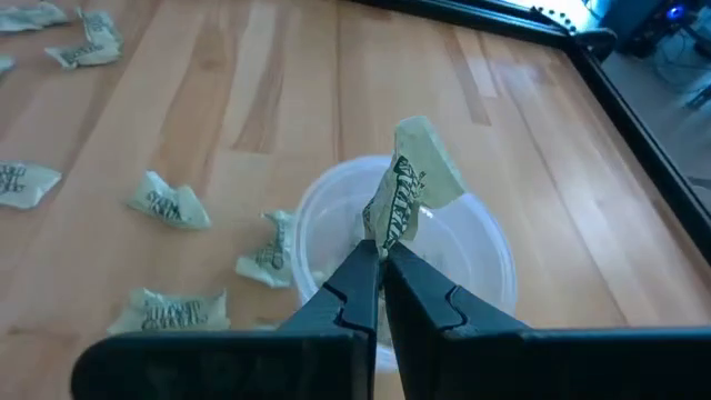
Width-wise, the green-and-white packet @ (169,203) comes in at 1.0 inches.
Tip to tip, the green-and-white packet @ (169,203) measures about 1.9 inches.
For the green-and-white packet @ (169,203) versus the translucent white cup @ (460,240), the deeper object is the green-and-white packet.
